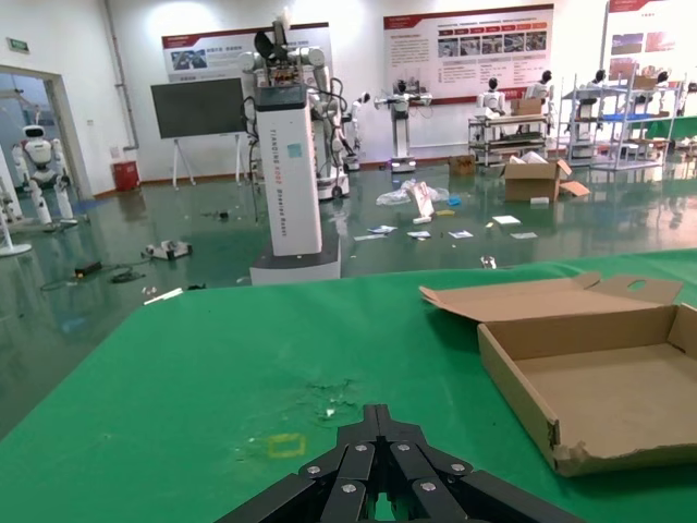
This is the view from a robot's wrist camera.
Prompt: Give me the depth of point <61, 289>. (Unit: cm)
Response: around 301.9 cm

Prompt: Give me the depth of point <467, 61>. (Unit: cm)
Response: around 599.1 cm

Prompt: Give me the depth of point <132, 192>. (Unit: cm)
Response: around 628.5 cm

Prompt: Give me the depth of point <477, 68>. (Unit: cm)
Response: around 600.7 cm

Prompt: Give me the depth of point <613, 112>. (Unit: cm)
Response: around 506.0 cm

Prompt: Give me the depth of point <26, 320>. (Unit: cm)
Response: around 258.4 cm

